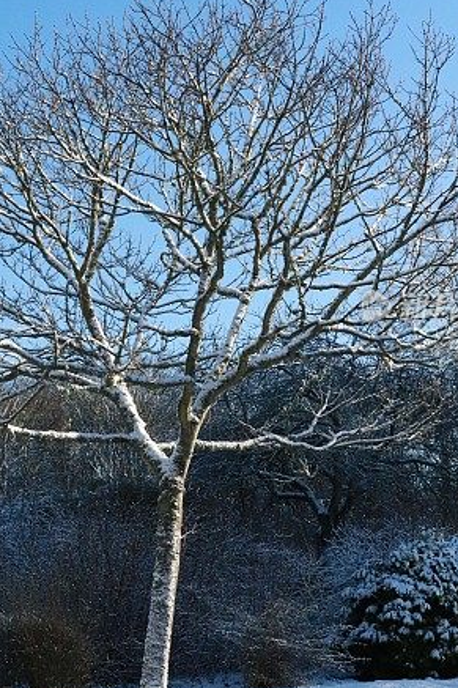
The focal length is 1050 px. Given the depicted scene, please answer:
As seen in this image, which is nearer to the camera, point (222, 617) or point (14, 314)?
point (14, 314)

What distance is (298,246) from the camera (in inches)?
394

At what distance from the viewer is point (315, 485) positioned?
84.0ft

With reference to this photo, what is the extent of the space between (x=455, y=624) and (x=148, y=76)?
938cm

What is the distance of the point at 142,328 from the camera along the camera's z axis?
1006 cm

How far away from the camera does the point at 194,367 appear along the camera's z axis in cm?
1003

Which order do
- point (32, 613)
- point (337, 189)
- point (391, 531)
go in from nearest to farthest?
point (337, 189), point (32, 613), point (391, 531)

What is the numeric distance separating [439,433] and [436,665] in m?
9.65

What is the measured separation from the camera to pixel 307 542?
2272 cm

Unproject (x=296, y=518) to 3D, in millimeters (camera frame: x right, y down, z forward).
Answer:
(1538, 3982, 24146)

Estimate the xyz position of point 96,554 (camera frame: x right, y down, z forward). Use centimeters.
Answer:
(-198, 315, 1570)

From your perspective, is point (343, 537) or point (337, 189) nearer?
point (337, 189)

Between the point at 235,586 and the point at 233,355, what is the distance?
6781 mm

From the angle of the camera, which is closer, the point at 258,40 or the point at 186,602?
the point at 258,40

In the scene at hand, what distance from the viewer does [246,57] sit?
381 inches

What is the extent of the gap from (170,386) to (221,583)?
716cm

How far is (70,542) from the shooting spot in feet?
53.5

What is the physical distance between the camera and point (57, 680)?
13250 millimetres

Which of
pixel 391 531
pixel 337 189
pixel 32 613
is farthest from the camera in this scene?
pixel 391 531

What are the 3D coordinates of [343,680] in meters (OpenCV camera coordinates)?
(1.63, 4.80, 15.21)

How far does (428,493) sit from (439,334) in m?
14.6

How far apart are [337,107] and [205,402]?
3.02m

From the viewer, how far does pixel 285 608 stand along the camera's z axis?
14860 mm
